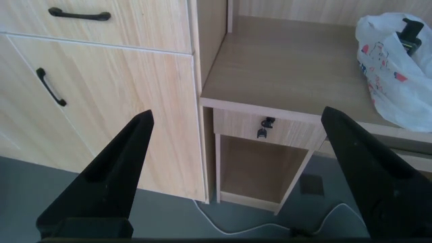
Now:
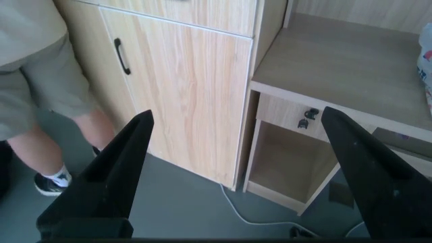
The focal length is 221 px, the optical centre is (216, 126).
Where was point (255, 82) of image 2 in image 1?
[205, 99]
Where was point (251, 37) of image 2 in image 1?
[190, 53]
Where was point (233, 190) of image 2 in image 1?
[207, 203]
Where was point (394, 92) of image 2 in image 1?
[341, 88]
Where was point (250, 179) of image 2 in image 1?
[221, 190]
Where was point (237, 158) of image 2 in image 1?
[204, 174]
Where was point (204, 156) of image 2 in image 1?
[169, 176]
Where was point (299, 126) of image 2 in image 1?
[258, 136]
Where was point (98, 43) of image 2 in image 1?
[18, 75]
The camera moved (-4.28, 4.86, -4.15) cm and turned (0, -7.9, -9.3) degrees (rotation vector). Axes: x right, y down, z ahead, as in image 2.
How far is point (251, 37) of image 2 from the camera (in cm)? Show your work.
In image 1: (190, 53)
Lens distortion: small
With the camera's turn undone = (190, 53) rotated by (0, 7.9, 9.3) degrees = (233, 52)
Disparity in x = 233 − 251 = -18 px
Pixels from centre = 233 − 216 = 17 px
Depth = (focal length × move right − pixels from centre × move ahead) ÷ disparity = (221 × (-4.28) − 17 × (-4.15)) ÷ (-18) = (-945.88 − (-70.55)) ÷ (-18) = -875.33 ÷ (-18) = 48.6 cm
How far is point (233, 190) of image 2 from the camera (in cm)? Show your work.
In image 1: (207, 203)
Lens distortion: small
With the camera's turn undone = (207, 203) rotated by (0, 7.9, 9.3) degrees = (225, 203)
Disparity in y = 203 − 190 = 13 px
Pixels from centre = 203 − 126 = 77 px
Depth = (focal length × move down − pixels from centre × move ahead) ÷ disparity = (221 × 4.86 − 77 × (-4.15)) ÷ 13 = (1074.06 − (-319.55)) ÷ 13 = 1393.61 ÷ 13 = 107.2 cm
